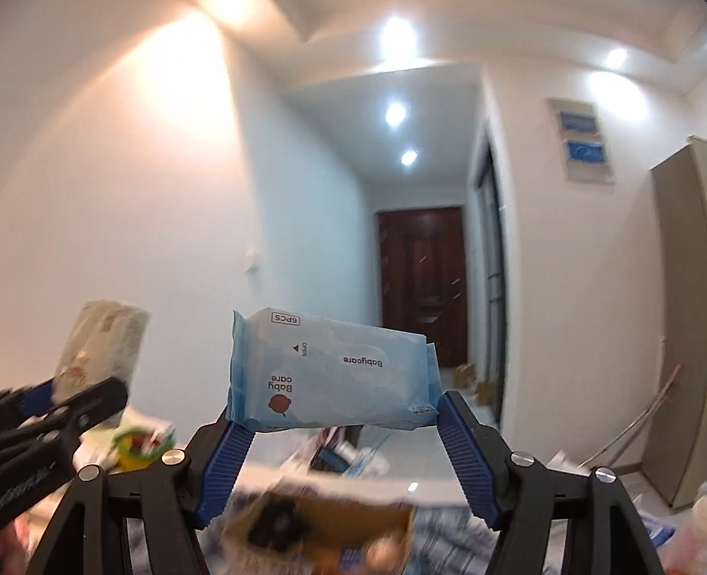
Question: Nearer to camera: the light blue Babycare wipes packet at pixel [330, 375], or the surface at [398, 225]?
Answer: light blue Babycare wipes packet at pixel [330, 375]

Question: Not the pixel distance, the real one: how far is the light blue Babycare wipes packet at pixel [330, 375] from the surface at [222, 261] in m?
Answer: 1.28

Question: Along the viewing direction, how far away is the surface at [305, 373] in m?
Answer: 0.10

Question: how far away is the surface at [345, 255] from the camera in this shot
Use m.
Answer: 2.93

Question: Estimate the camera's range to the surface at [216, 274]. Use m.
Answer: 1.21

